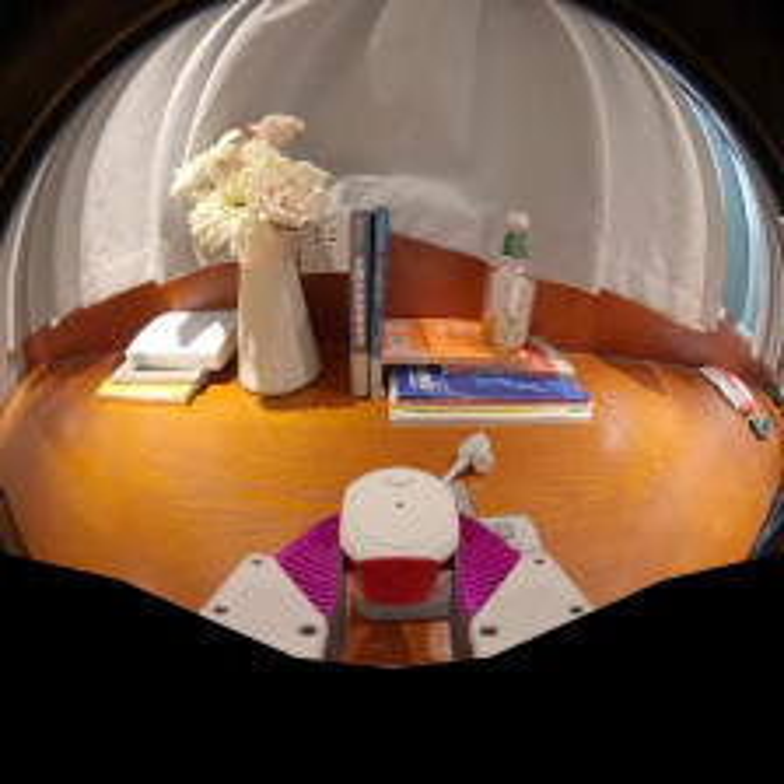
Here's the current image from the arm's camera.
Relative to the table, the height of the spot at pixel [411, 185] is 29 cm.
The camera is 23 cm above the table.
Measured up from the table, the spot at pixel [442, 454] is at 0 cm.
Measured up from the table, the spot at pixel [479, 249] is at 19 cm.
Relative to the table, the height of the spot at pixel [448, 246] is 19 cm.
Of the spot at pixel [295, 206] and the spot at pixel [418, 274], the spot at pixel [295, 206] is higher.
